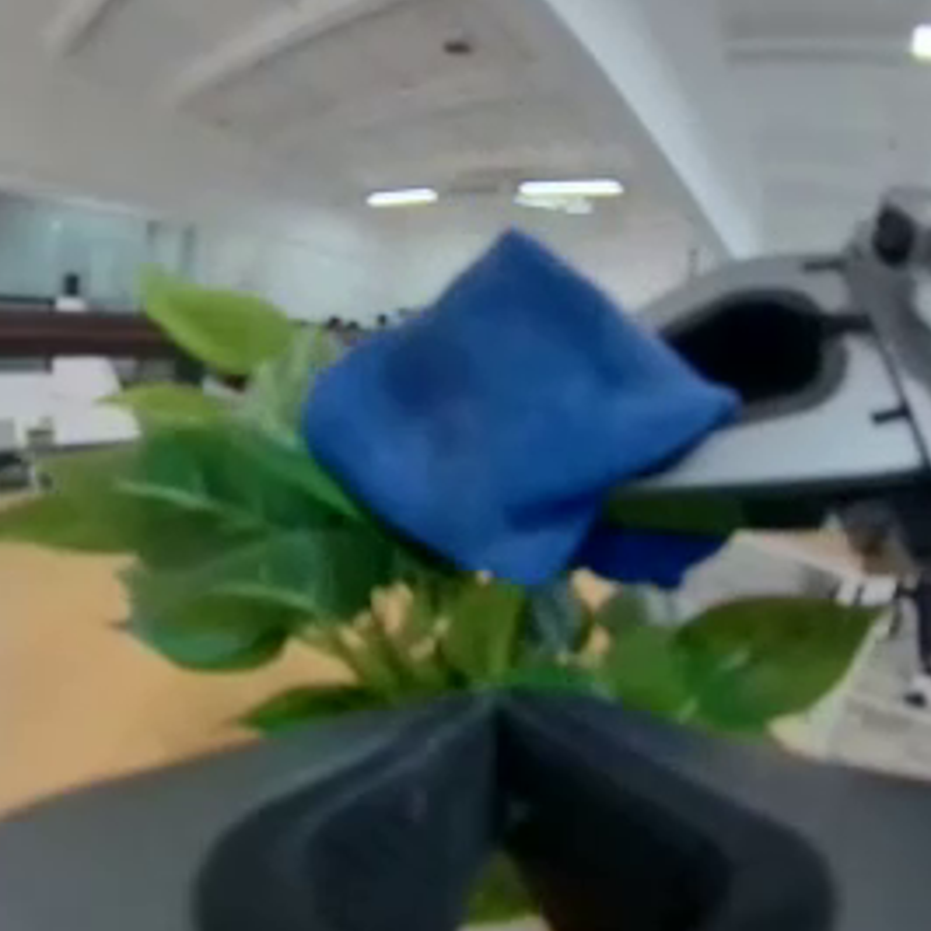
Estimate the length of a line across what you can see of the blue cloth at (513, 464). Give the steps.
True span ≈ 7.6 cm
Edge pixels: (443, 556), (629, 315)
Span in the image = √((629 − 443)² + (556 − 315)²) = 304 px
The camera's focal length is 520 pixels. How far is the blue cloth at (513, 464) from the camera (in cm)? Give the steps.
Depth = focal length × true span / span in the image = 520 × 7.6 / 304 = 13.0 cm
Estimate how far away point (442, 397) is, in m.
0.132
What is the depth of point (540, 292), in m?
0.130
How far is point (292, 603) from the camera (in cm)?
13.7
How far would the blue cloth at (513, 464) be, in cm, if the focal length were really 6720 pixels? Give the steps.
Depth = focal length × true span / span in the image = 6720 × 7.6 / 304 = 168.0 cm
